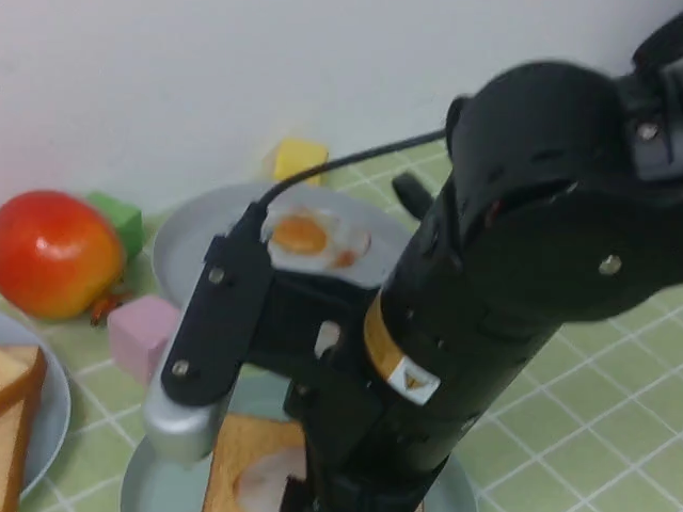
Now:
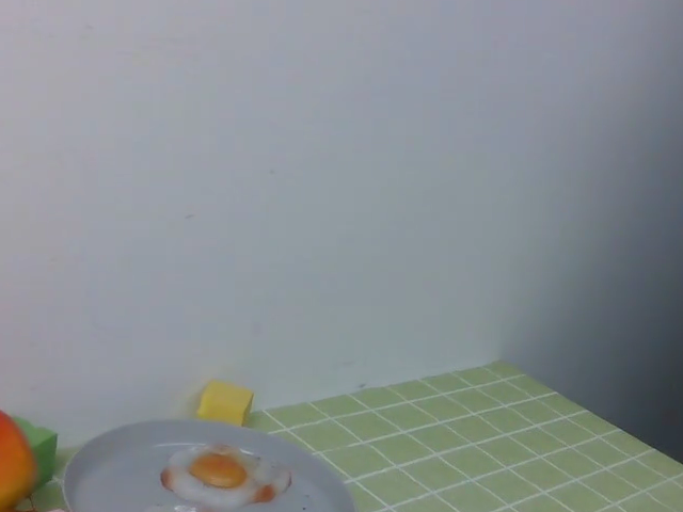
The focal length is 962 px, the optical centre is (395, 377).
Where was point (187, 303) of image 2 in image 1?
[253, 62]
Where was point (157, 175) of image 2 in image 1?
out of view
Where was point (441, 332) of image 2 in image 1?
[525, 57]
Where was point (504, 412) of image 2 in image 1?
hidden
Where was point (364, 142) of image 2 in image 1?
out of view
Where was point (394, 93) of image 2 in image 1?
out of view
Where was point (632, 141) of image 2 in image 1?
out of view
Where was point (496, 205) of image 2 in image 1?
out of view
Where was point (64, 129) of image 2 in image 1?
out of view
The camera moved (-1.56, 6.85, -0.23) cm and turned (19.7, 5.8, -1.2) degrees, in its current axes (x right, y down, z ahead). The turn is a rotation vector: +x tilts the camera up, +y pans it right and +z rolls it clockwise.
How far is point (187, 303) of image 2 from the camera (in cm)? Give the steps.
Match in image 1: (253, 62)
Lens distortion: small
With the camera's turn undone = (253, 62) rotated by (-19.7, -5.8, 1.2) degrees = (164, 397)
Shift in y = 397 − 303 = 94 px
Pixels from centre = 397 − 377 = 20 px
Depth = (focal length × move down − pixels from centre × move ahead) ÷ shift = (962 × 6.85 − 20 × (-0.23)) ÷ 94 = (6589.7 − (-4.6)) ÷ 94 = 6594.3 ÷ 94 = 70.2 cm
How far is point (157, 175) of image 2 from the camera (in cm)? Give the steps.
Match in image 1: out of view, so can't triangulate
Depth ≈ 63.8 cm
